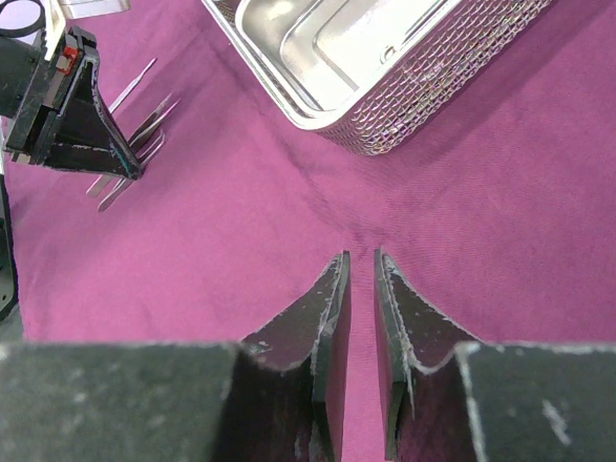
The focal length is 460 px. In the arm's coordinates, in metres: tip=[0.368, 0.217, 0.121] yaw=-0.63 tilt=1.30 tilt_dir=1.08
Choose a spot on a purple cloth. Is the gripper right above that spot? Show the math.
Purple cloth: pixel (589, 212)
Spot straight below the gripper: (452, 312)
Offset right in the picture ≈ 0.074 m
Offset up in the picture ≈ 0.044 m
Picture right, in the arm's axes = (cos(yaw), sin(yaw)) = (cos(-0.63), sin(-0.63)) = (0.808, -0.589)
Picture up, in the arm's axes = (-sin(yaw), cos(yaw)) = (0.589, 0.808)
Move = offset right × picture right + offset up × picture up = 0.074 × (0.808, -0.589) + 0.044 × (0.589, 0.808) = (0.086, -0.008) m
Target = tip + move = (0.368, 0.217) + (0.086, -0.008) = (0.454, 0.209) m
Distance to move = √(0.086² + (-0.008)²) = 0.086 m
Lined up (within 0.02 m)? 0.086 ≥ 0.02, so no
